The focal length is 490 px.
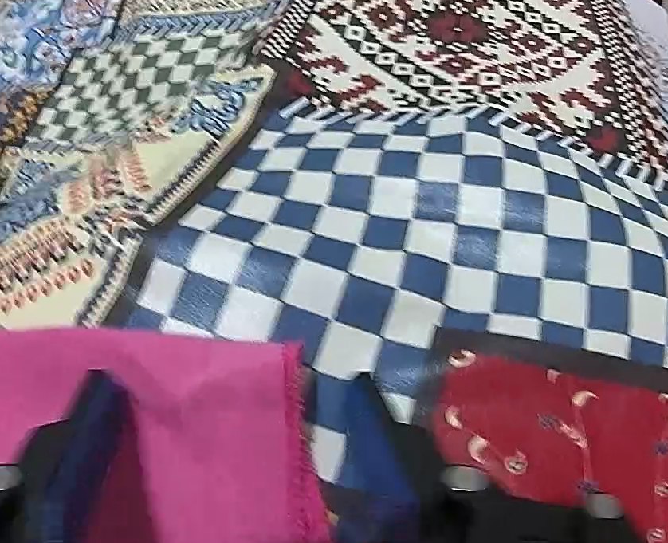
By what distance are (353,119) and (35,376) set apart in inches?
6.51

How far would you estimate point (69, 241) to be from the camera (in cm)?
15.4

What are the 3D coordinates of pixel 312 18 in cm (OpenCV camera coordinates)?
(-0.7, -15.3, 27.2)

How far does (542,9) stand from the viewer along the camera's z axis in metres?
0.269

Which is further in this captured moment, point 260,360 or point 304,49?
point 304,49

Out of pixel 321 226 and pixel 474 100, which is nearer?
pixel 321 226

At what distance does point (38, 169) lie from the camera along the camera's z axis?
299 mm

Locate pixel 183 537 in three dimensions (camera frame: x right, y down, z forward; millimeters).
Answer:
(-31, 60, 95)

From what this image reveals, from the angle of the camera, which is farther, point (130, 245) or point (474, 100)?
point (474, 100)

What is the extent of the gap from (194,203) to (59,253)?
2.02 inches

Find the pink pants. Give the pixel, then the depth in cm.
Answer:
(51, 398), 10.8 cm

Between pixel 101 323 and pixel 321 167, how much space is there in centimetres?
9.9

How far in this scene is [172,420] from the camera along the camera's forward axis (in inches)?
4.32

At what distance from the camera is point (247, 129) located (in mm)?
202

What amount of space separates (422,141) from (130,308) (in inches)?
5.12

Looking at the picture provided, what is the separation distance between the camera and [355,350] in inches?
5.47

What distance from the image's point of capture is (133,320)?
139mm

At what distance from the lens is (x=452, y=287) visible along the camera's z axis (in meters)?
0.153
